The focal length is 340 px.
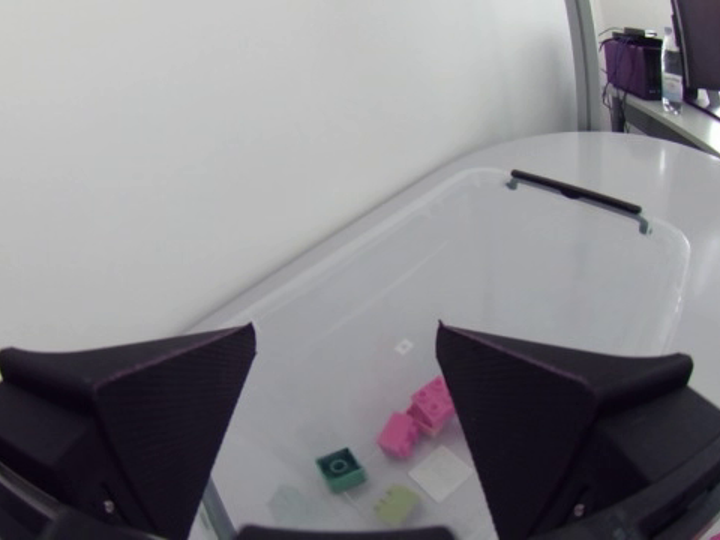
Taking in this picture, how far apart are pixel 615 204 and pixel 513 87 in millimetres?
812

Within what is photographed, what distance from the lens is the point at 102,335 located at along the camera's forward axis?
0.402 m

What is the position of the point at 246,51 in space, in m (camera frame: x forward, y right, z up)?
(0.387, -0.158, 0.305)

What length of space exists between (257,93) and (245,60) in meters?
0.054

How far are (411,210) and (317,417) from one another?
17.0cm

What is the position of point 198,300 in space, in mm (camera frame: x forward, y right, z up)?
(486, -249, -51)

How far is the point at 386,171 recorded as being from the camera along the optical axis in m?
0.619

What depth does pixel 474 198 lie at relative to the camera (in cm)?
26.1

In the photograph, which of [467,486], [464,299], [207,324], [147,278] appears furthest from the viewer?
[207,324]

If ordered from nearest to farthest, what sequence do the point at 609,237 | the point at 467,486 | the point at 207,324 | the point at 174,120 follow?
the point at 609,237 → the point at 467,486 → the point at 174,120 → the point at 207,324

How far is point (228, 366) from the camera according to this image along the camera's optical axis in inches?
3.42

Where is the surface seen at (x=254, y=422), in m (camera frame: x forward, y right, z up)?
(0.208, -0.071, -0.105)

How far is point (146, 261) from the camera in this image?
0.414m

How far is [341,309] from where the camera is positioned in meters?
0.224

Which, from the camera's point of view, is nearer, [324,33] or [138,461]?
[138,461]

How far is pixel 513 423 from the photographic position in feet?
0.204

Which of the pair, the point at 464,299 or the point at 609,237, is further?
the point at 464,299

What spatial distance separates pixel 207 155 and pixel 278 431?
0.369 m

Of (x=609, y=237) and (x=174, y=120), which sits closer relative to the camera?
(x=609, y=237)

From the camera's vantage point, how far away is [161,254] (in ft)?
1.396

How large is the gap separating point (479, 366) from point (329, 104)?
514 mm

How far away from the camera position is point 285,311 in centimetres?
20.3

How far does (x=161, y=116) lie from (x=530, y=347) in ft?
1.532
